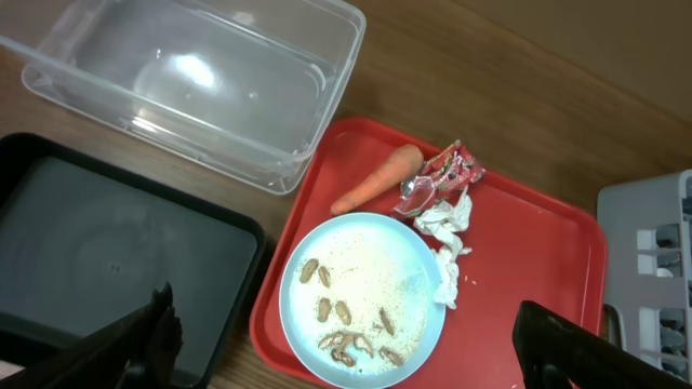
distance camera the spot at pixel (449,89)
about 19.5 inches
Which object lies further away from the lens, the spot at pixel (486,347) or the spot at pixel (70,292)?
the spot at pixel (486,347)
In this picture, how far from the camera is the spot at pixel (141,102)?
about 12.2 inches
What is the depth value of the spot at pixel (30,210)?
about 13.8 inches
Who's farther from the camera here, the spot at pixel (511,133) or the spot at pixel (175,273)?
the spot at pixel (511,133)
The spot at pixel (30,210) from the spot at pixel (175,273), distance?
about 6.2 inches
